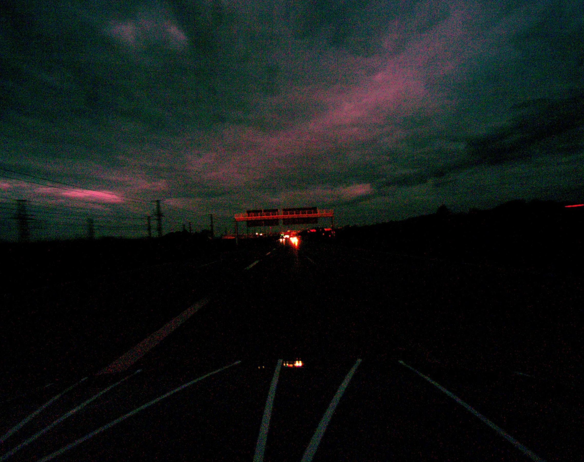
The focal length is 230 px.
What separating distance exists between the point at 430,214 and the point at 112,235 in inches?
3422

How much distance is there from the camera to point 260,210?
60.5m

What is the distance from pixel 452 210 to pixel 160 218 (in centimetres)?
7183

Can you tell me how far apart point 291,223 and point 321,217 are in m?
7.63

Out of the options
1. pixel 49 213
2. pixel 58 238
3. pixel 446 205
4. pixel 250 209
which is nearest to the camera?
pixel 58 238

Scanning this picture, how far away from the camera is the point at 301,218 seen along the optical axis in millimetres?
59624

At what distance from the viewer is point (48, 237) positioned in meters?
16.7

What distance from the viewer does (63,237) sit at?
1550cm

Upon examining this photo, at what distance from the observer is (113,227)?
171ft

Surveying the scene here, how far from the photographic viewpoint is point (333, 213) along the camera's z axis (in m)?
59.7

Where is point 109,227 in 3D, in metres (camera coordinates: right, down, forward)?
(-42.00, -0.91, 51.93)

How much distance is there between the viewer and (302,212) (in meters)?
60.6

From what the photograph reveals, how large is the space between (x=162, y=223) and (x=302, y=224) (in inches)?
1383

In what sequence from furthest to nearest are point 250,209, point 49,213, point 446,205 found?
point 446,205 → point 250,209 → point 49,213

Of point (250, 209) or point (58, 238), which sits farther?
point (250, 209)

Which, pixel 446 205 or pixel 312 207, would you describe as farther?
pixel 446 205

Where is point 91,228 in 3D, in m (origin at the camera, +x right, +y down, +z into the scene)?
(-45.98, -0.56, 51.50)

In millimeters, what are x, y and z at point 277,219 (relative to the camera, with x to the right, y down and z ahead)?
(-3943, -2940, 60641)

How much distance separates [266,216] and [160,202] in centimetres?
2639

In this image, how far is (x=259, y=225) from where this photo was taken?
60.5 meters

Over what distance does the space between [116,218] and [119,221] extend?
808cm

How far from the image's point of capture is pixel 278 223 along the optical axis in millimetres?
57377
